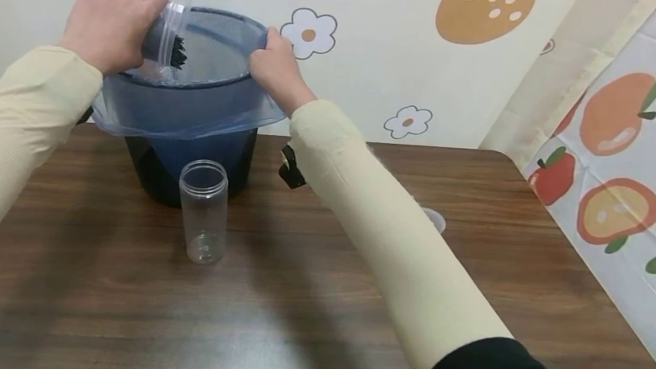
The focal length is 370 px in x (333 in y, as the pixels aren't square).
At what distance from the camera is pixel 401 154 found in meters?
0.800

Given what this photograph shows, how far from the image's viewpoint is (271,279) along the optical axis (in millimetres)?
512

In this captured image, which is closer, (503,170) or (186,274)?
(186,274)

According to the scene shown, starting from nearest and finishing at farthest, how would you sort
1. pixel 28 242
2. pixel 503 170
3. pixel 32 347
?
pixel 32 347
pixel 28 242
pixel 503 170

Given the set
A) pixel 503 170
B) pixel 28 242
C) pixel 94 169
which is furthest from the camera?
pixel 503 170

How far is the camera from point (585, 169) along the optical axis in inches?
26.43

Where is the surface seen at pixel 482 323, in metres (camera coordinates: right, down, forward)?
(0.093, 0.095, 0.259)

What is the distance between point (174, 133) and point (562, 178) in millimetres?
645

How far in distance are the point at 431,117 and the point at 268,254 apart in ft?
1.412

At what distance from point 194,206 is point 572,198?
60.8 centimetres

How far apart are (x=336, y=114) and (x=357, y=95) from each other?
35.2 cm

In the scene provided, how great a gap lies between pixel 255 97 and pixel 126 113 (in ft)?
0.516

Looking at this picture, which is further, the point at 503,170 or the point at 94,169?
the point at 503,170

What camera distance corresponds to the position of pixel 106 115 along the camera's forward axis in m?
0.411

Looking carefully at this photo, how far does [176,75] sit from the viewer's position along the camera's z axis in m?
0.532

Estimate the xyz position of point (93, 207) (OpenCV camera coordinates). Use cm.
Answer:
(-36.6, 4.2, 53.8)

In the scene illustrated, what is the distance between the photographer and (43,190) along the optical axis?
1.770 feet

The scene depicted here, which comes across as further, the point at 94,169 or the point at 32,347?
the point at 94,169

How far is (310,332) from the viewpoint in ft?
1.553

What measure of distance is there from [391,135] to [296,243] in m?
0.345

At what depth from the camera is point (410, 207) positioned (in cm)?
29.6

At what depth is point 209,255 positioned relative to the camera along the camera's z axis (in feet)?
1.742

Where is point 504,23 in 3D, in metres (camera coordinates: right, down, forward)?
(0.261, -0.268, 0.600)
